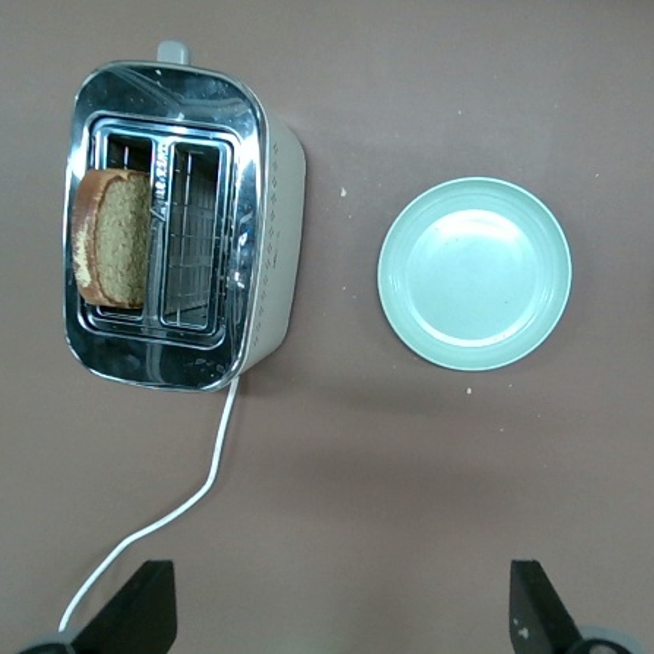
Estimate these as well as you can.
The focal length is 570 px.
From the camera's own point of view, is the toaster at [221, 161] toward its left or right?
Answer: left
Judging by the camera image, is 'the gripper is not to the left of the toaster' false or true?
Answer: true
